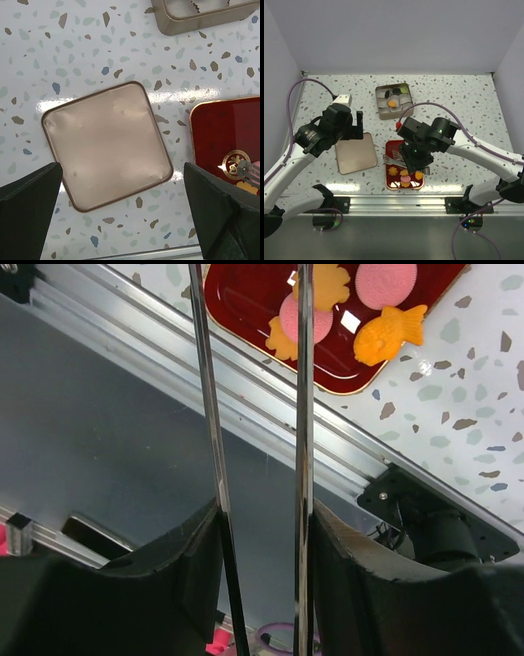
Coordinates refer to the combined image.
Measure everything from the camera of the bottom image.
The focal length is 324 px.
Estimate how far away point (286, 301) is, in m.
0.258
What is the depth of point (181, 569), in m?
0.072
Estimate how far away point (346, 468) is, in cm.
37.4
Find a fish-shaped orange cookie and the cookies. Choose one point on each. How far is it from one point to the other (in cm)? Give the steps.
Fish-shaped orange cookie: pixel (389, 333), depth ≈ 25.1 cm
Cookies: pixel (322, 323), depth ≈ 26.1 cm
Gap in the image plane ≈ 5.2 cm
Depth gap = 26.1 − 25.1 = 1.0 cm
Distance = √(gap in the image plane² + depth gap²) = √(5.2² + 1.0²) = 5.3 cm
